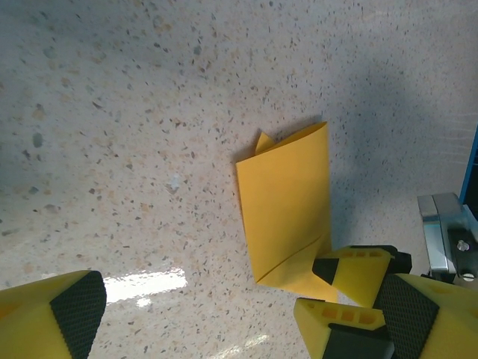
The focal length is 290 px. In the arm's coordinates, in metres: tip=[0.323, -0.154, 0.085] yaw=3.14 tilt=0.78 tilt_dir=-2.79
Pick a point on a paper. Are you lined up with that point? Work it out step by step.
Paper: pixel (284, 187)
Going straight down, the gripper lands at: (143, 221)
Error right in the image ≈ 0.106 m
Error up in the image ≈ -0.001 m
Image right, in the arm's axes = (cos(yaw), sin(yaw)) = (cos(3.14), sin(3.14)) = (-1.000, 0.002)
Image up, in the arm's axes = (-sin(yaw), cos(yaw)) = (-0.002, -1.000)
Move = error right × image right + error up × image up = 0.106 × (-1.000, 0.002) + (-0.001) × (-0.002, -1.000) = (-0.106, 0.001) m
New position = tip + move = (0.323, -0.154) + (-0.106, 0.001) = (0.217, -0.153) m
Distance to move = √((-0.106)² + 0.001²) = 0.106 m
Lined up (within 0.02 m)? 0.106 ≥ 0.02, so no
